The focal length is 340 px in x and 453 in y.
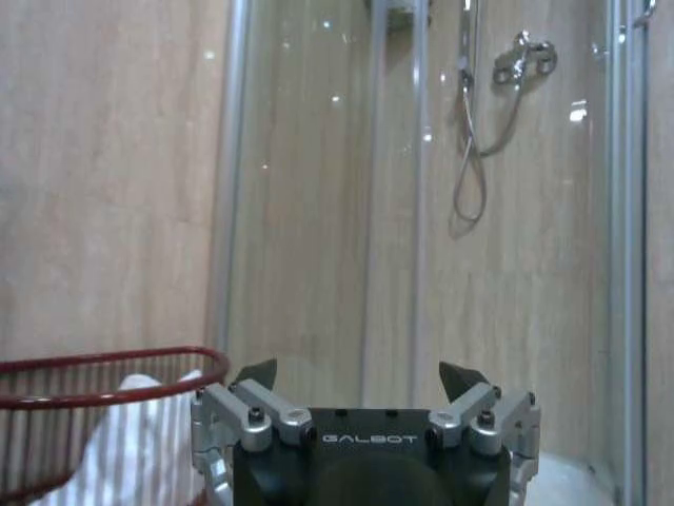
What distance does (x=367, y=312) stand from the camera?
0.625 metres

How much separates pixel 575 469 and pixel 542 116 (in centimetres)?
86.6

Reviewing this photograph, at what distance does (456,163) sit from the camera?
1.337 m

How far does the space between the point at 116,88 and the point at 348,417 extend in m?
0.679

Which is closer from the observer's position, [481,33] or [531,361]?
[531,361]

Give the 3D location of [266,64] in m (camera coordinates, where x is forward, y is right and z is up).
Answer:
(0.800, -0.186, 0.340)

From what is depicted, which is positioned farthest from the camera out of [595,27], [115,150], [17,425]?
[595,27]

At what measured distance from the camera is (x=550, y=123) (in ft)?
3.953

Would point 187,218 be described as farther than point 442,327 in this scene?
No

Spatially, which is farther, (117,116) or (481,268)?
(481,268)

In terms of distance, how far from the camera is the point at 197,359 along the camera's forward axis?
0.709 m

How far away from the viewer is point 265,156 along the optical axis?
775mm

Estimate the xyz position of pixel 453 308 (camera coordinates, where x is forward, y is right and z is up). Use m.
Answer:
(1.289, 0.395, -0.133)

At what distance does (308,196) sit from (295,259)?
10.1 cm

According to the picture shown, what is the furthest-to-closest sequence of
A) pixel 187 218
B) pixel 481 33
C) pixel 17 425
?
pixel 481 33, pixel 187 218, pixel 17 425

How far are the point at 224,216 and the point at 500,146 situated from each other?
1.005m

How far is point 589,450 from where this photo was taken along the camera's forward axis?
1.052m

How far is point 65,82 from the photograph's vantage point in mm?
543

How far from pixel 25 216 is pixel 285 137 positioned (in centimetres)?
44.7

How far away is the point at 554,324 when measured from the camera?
114.6cm

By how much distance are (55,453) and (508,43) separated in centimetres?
153.1

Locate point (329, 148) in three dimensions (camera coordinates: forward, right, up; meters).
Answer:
(0.698, -0.036, 0.169)

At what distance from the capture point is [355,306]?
2.097 ft
